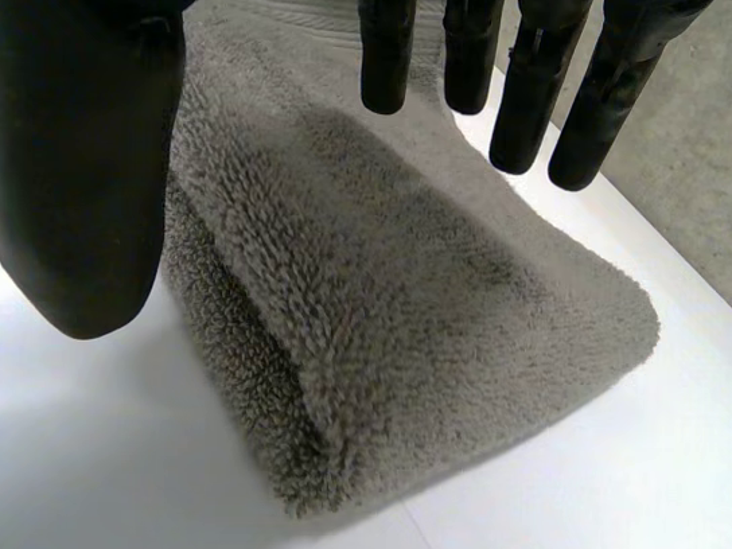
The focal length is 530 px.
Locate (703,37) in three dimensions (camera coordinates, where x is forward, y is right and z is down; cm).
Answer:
(54.3, 35.1, -24.7)

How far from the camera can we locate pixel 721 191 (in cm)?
54.6

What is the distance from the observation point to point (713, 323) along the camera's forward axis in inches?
19.78

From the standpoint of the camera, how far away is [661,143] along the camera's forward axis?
0.580 meters

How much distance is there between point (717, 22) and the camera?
53.3cm

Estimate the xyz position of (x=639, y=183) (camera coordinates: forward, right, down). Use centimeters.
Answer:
(59.9, 31.3, -10.4)

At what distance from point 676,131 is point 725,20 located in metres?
0.112

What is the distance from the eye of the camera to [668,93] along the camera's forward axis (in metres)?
0.570

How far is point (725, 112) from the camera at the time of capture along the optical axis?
537 mm

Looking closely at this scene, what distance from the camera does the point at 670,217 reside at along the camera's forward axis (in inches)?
22.89

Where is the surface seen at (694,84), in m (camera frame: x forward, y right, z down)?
(0.552, 0.349, -0.202)

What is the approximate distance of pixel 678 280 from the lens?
20.85 inches

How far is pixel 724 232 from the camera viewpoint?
54.9 centimetres

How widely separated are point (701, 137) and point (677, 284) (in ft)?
0.536
